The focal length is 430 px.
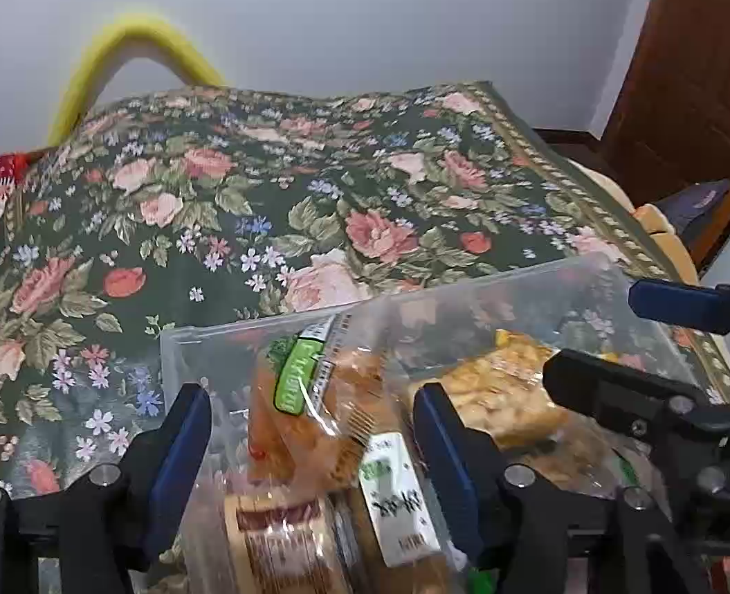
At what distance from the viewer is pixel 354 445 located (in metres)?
0.142

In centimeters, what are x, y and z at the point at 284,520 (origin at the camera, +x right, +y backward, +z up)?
(-2.7, -13.6, -8.0)

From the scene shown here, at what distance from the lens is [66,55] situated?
0.825m

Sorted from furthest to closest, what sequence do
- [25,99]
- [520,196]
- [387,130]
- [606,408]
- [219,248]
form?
1. [25,99]
2. [387,130]
3. [520,196]
4. [219,248]
5. [606,408]

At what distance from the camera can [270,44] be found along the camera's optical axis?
3.616 feet

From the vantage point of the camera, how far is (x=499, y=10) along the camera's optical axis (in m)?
1.274

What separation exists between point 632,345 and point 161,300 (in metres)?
0.292

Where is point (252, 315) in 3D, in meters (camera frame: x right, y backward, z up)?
(-0.068, -0.254, -0.011)

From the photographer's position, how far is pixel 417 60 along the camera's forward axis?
4.412 feet

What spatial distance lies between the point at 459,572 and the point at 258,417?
11.5 cm

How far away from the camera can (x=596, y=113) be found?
188.0 cm

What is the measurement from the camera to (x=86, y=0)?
0.742 meters

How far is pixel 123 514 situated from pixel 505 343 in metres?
0.189

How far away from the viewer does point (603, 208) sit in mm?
403

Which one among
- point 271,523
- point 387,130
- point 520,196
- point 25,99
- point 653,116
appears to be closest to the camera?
point 271,523

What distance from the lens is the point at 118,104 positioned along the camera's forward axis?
1.499 feet

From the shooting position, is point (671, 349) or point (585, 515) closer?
point (585, 515)

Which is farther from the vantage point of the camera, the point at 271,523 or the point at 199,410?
the point at 271,523

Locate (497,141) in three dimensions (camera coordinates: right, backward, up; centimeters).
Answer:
(16.5, -47.7, 18.6)

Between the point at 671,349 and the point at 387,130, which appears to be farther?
the point at 387,130

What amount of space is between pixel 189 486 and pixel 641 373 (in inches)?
4.82

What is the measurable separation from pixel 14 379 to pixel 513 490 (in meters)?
0.254

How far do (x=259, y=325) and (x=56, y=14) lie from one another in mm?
1218
